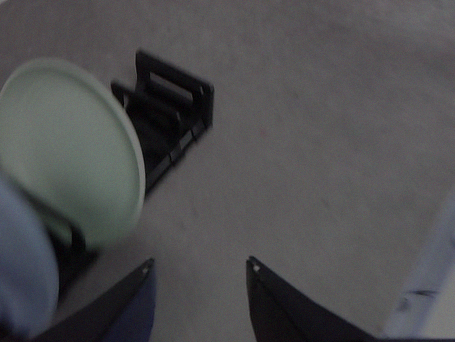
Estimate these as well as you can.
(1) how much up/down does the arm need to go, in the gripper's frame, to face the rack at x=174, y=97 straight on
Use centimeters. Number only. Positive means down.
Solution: -2.2
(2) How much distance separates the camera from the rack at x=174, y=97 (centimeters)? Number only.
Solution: 48.9
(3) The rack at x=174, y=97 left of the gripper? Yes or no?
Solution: yes
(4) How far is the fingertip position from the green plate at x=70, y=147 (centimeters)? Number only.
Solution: 31.1
